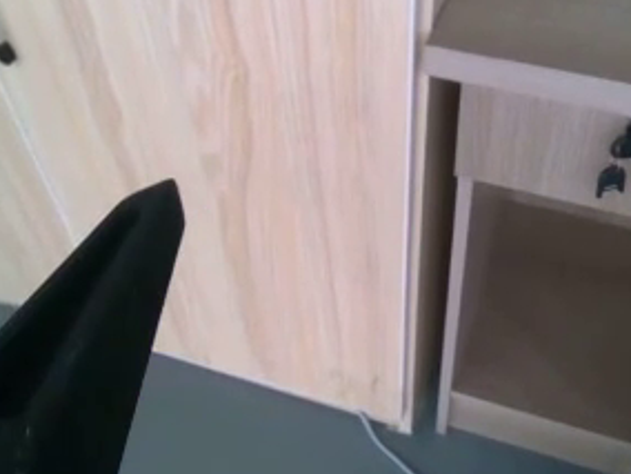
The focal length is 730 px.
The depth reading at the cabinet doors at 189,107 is 68.6 cm.
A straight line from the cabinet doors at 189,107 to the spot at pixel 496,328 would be 57.3 cm long.
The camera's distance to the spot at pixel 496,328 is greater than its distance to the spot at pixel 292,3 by 47.2 cm.
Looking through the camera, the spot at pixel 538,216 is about 113.5 cm away.
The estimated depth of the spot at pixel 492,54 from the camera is 53.5 cm.
